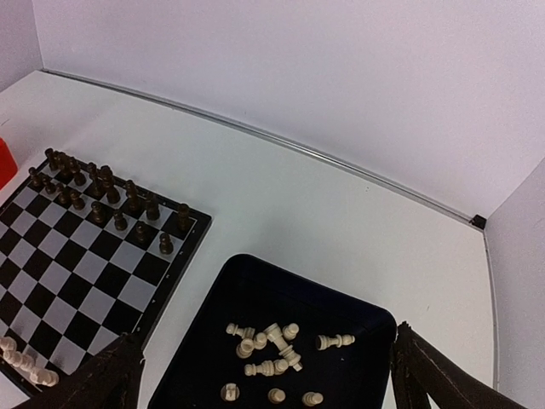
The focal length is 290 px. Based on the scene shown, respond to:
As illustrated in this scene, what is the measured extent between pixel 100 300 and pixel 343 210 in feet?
1.110

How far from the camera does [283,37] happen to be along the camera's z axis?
40.0 cm

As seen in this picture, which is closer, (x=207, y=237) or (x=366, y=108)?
(x=207, y=237)

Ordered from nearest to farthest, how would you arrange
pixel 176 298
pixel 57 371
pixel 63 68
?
pixel 57 371, pixel 176 298, pixel 63 68

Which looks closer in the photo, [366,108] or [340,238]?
[340,238]

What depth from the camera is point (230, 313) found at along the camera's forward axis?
0.957 feet

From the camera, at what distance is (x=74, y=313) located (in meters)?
0.240

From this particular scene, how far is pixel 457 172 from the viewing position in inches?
17.74

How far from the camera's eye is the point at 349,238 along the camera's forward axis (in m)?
0.388

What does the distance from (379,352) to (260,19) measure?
0.472 m

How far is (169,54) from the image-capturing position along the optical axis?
47.8 cm

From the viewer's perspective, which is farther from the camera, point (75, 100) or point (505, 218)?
point (75, 100)

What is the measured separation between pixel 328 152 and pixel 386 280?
0.861 feet

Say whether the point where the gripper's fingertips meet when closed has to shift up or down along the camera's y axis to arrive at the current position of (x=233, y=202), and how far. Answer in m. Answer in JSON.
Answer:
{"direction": "up", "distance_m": 0.056}

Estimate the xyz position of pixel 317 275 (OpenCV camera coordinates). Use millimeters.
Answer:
(61, 85, 343)

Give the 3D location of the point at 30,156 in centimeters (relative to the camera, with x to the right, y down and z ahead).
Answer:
(-39.1, -8.0, 37.1)

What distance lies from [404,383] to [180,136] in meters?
0.456

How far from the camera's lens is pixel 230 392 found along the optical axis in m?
0.211

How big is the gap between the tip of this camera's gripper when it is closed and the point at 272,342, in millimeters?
204

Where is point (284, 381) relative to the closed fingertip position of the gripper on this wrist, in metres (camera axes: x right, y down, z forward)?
(0.019, 0.123, 0.161)

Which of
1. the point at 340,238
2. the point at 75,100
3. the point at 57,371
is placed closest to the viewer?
the point at 57,371

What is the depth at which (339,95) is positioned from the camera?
1.441 ft

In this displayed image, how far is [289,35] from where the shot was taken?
39.5cm

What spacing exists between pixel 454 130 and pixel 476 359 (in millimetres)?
352

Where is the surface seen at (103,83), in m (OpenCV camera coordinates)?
(-0.371, -0.275, 0.557)

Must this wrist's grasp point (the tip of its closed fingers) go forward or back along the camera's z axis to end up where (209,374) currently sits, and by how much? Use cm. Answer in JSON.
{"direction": "forward", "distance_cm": 15.4}

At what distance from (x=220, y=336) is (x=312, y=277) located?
0.130 m
